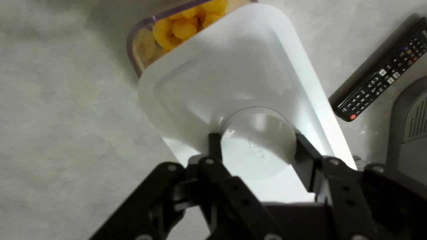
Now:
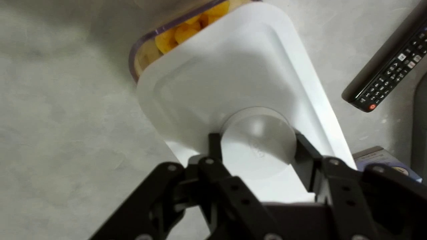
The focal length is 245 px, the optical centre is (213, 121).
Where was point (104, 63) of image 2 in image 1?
[100, 48]
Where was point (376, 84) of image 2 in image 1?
[357, 96]
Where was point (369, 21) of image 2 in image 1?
[356, 35]
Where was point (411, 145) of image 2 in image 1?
[385, 157]
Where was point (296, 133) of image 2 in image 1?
moved
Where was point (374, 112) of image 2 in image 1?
[354, 122]
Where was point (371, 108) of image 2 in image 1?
[351, 118]
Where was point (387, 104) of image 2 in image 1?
[367, 116]
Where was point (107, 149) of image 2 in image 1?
[94, 134]
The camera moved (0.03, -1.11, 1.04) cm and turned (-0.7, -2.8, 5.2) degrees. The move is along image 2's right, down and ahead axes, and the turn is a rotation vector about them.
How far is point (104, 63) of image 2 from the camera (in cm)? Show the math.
In image 1: (100, 48)
Lens distortion: small
With the camera's turn undone = (100, 48) rotated by (0.7, 2.8, -5.2) degrees = (108, 56)
Shift in y = 56 - 63 = -7 px, too small to triangulate
Estimated depth ≈ 30.8 cm
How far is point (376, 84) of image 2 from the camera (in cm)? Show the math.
In image 1: (357, 96)
Lens distortion: small
With the camera's turn undone = (357, 96) rotated by (0.7, 2.8, -5.2) degrees = (371, 78)
Shift in y = 78 - 84 = -6 px, too small to triangulate
Estimated depth ≈ 35.2 cm
